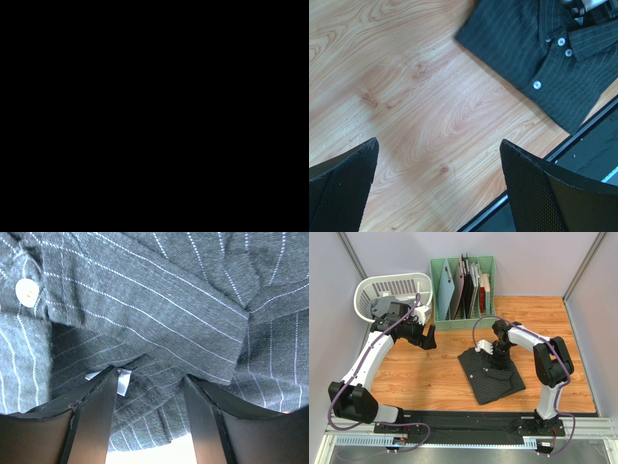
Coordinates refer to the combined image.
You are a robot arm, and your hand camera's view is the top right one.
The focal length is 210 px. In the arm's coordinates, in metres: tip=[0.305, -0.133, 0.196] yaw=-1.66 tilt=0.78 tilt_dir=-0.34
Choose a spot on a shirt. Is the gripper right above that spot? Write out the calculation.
Shirt: pixel (540, 53)
Spot straight below the gripper: (411, 115)
Gap right in the picture: about 0.214 m
Gap up in the picture: about 0.102 m
Picture right, in the arm's axes = (cos(yaw), sin(yaw)) = (cos(-1.66), sin(-1.66)) = (-0.089, -0.996)
Picture up, in the arm's axes = (-sin(yaw), cos(yaw)) = (0.996, -0.089)
Move = gap right * picture right + gap up * picture up = 0.214 * (-0.089, -0.996) + 0.102 * (0.996, -0.089) = (0.083, -0.222) m
New position = tip + move = (0.305, -0.133) + (0.083, -0.222) = (0.388, -0.355) m
Length of the move = sqrt(0.083^2 + (-0.222)^2) = 0.237 m
Lined up (within 0.02 m)? 0.237 >= 0.02, so no
